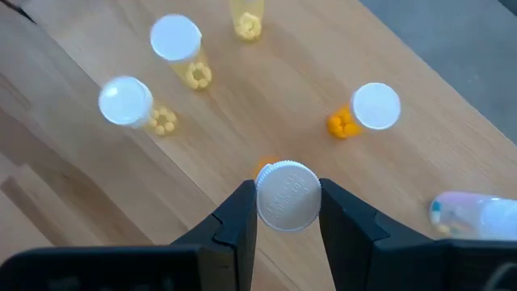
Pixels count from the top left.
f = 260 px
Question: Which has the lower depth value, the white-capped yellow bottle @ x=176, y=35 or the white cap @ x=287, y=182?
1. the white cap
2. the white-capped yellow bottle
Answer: 1

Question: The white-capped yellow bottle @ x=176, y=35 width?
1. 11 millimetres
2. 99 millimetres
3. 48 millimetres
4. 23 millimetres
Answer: 4

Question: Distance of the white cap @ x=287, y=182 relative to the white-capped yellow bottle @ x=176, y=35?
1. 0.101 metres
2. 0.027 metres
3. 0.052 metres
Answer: 1

